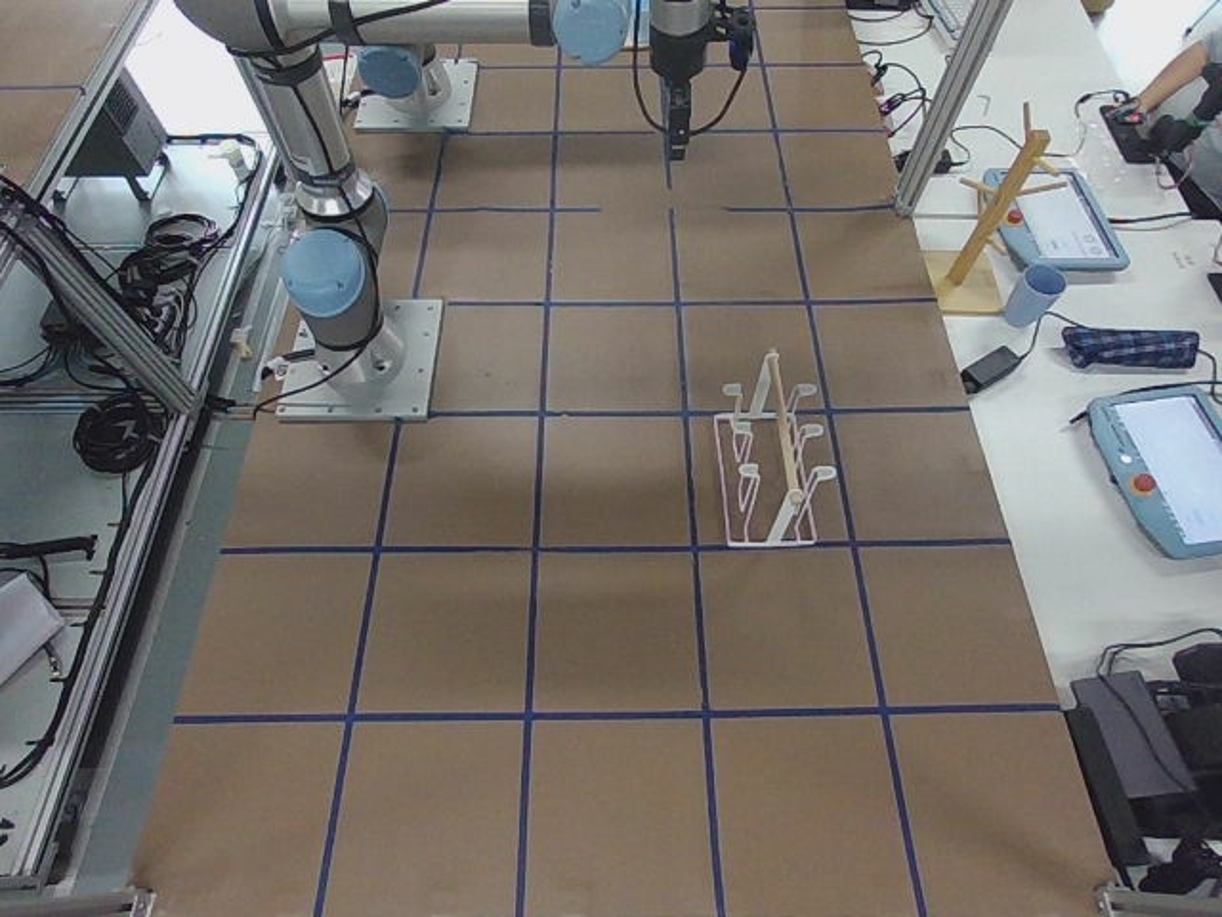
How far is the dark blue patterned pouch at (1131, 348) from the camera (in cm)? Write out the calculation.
Physical span ≈ 22.9 cm
Endpoints: (1067, 347), (1195, 350)
Span in pixels = sqrt((1195 - 1067)^2 + (350 - 347)^2) = 128 px
Focal length ≈ 700 px
Depth = focal length * physical span / span in pixels = 700 * 22.9 / 128 = 125.2 cm
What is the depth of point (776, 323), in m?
1.271
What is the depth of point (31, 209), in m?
1.434
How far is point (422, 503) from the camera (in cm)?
110.2
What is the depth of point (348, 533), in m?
1.075
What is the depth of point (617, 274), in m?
1.341
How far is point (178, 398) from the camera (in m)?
1.944
